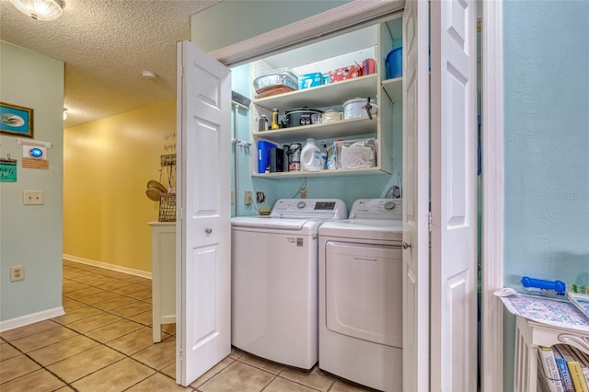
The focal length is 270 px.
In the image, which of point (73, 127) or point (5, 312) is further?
point (73, 127)

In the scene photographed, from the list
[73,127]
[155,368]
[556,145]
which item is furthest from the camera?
[73,127]

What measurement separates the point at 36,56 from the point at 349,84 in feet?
9.46

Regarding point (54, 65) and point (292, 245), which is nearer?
point (292, 245)

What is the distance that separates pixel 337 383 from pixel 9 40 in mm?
3714

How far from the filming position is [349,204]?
2273 mm

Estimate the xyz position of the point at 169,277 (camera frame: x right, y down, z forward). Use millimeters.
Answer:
(-945, 617, 2068)

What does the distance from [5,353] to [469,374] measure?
2.92 meters

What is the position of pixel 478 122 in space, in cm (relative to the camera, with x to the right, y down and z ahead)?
(87, -35, 129)

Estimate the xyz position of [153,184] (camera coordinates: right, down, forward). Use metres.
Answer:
(-1.85, -0.15, 3.58)

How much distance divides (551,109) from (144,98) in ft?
13.4

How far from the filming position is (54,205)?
8.71ft

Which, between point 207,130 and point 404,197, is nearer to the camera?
point 404,197

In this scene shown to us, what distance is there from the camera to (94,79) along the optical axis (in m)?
3.10

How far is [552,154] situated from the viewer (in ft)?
3.83

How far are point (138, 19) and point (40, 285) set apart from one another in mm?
2520

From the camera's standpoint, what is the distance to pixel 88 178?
4570 millimetres

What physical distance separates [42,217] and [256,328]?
7.70 feet

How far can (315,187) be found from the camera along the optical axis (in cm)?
243

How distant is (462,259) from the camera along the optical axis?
113 cm

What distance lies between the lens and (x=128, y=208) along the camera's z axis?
4.02m

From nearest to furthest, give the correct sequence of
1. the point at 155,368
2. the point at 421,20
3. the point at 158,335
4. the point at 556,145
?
the point at 421,20
the point at 556,145
the point at 155,368
the point at 158,335

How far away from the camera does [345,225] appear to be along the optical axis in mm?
1630
